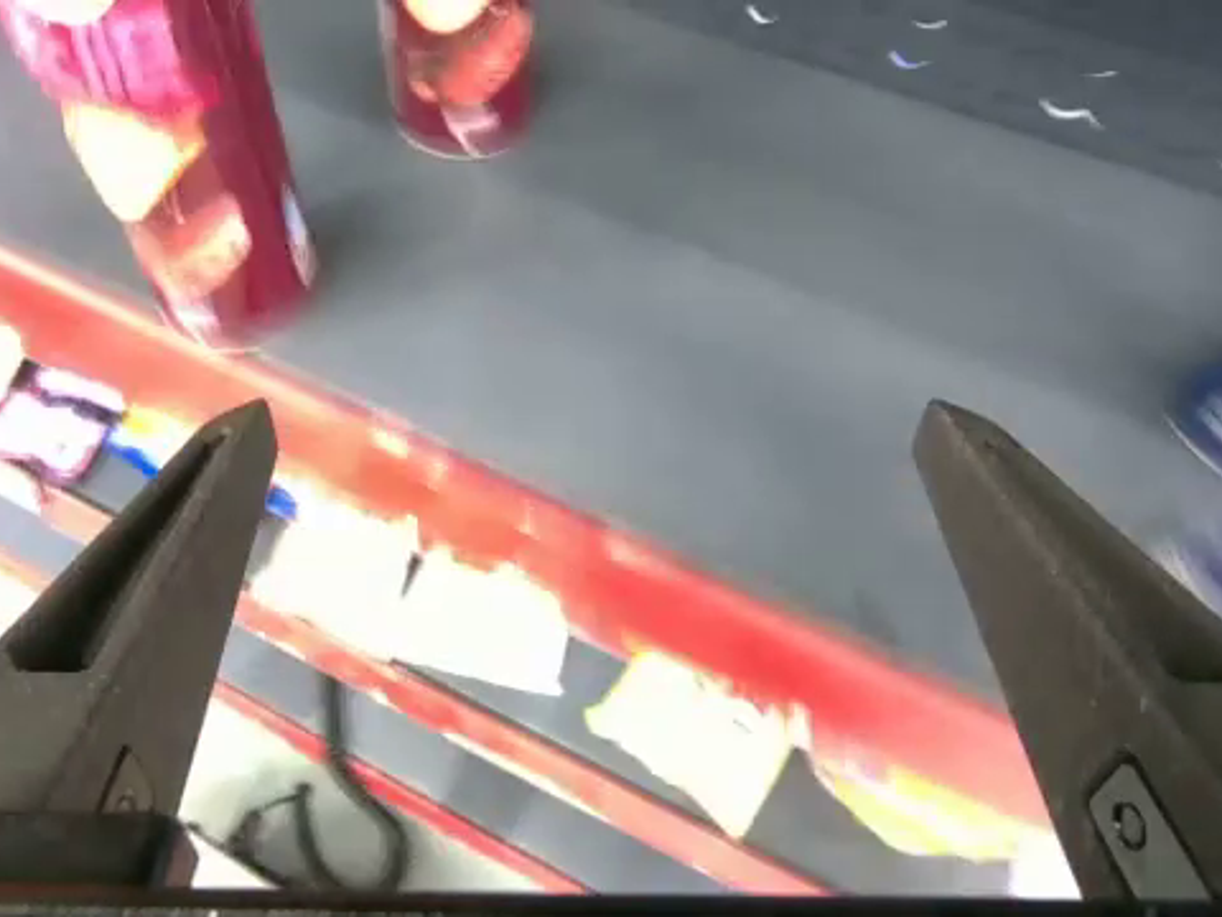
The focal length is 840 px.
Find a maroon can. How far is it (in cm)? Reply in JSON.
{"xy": [454, 39], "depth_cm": 32.9}
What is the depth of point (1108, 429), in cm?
31.9
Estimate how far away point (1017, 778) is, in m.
0.273
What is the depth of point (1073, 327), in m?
0.346
